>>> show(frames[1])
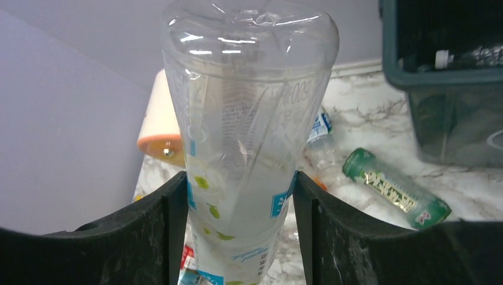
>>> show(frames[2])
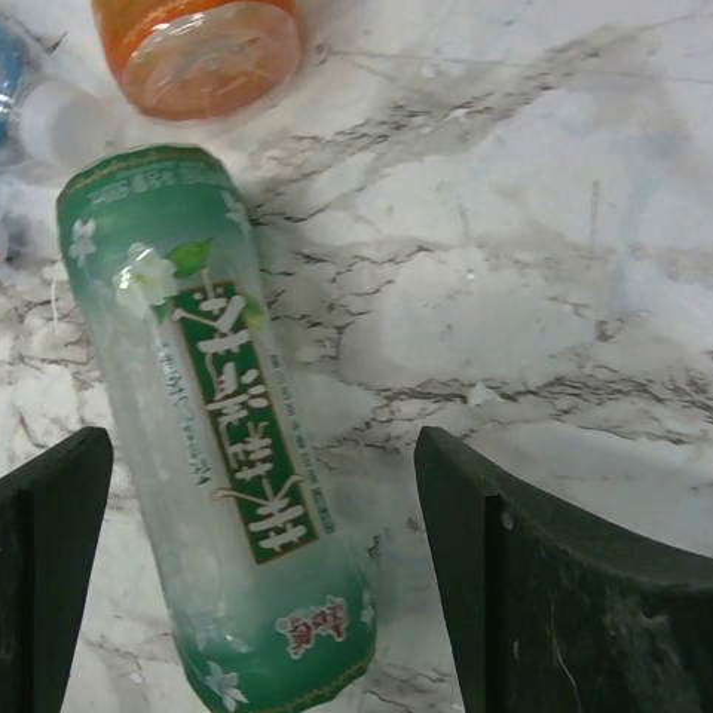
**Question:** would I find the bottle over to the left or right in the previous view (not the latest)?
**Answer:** Right.

